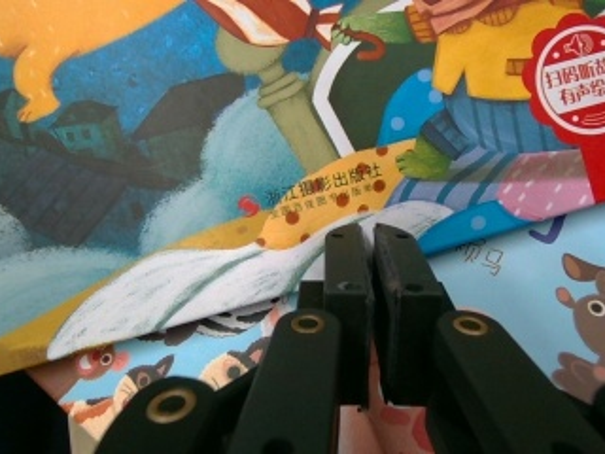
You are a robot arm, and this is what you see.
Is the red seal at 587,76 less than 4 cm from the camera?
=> no
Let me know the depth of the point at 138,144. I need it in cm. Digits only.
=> 10.1
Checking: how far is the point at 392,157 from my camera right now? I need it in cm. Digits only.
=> 10.1
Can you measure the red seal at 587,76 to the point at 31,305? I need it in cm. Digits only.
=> 14.7
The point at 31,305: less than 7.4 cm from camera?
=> no
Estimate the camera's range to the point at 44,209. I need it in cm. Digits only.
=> 10.3
